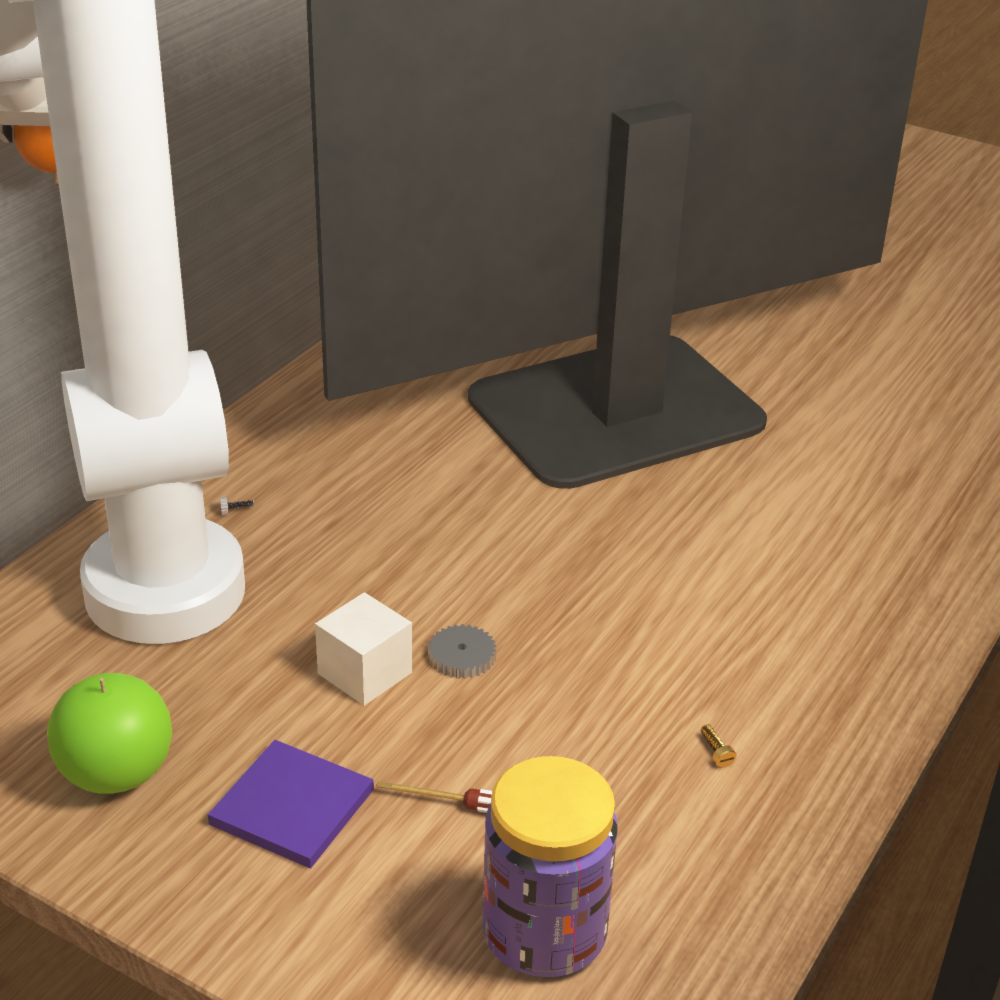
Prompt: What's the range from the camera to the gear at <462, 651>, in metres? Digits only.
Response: 1.16

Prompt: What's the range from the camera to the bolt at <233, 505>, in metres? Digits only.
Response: 1.29

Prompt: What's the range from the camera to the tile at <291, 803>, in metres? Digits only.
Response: 1.04

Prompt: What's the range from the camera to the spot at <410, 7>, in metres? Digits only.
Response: 1.12

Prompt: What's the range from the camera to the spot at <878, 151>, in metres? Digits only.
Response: 1.40

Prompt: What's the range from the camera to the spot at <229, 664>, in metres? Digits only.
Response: 1.16

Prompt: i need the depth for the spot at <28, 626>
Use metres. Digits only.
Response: 1.18

